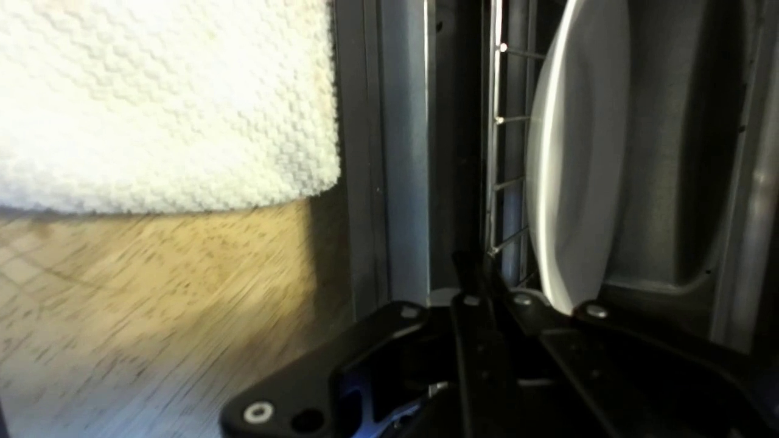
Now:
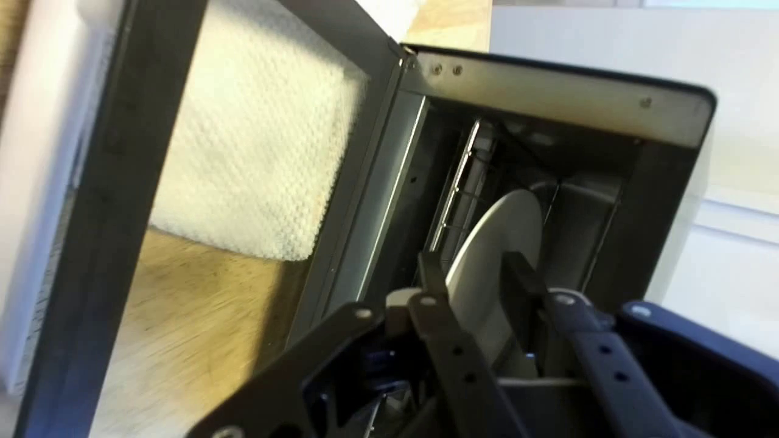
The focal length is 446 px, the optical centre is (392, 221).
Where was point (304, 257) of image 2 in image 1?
[332, 181]
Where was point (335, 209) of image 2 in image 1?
[348, 96]
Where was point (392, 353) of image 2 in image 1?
on the gripper
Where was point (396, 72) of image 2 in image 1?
out of view
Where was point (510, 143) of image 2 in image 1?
out of view
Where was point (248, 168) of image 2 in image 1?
[177, 55]
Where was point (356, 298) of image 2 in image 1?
[426, 217]
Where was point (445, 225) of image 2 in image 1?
[499, 82]
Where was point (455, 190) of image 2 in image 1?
[498, 25]
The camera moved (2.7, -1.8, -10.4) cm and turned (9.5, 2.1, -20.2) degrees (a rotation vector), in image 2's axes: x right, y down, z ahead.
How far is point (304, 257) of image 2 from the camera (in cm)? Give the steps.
Same point in image 1: (332, 181)
Lens distortion: small
Corrected for the turn = (332, 181) rotated by (-9.5, -2.1, 20.2) degrees = (321, 232)
Parallax in y = 232 - 257 = -25 px
Pixels from centre = 232 - 221 = 11 px
Depth = (focal length * move down - pixels from centre * move ahead) / parallax = (446 * (-1.8) - 11 * (-10.4)) / (-25) = (-802.8 - (-114.4)) / (-25) = -688.4 / (-25) = 27.5 cm
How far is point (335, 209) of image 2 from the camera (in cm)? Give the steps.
Same point in image 1: (348, 96)
Lens distortion: small
Corrected for the turn = (348, 96) rotated by (-9.5, -2.1, 20.2) degrees = (365, 161)
Parallax in y = 161 - 209 = -48 px
Pixels from centre = 161 - 221 = -60 px
Depth = (focal length * move down - pixels from centre * move ahead) / parallax = (446 * (-1.8) - (-60) * (-10.4)) / (-48) = (-802.8 - 624) / (-48) = -1426.8 / (-48) = 29.7 cm
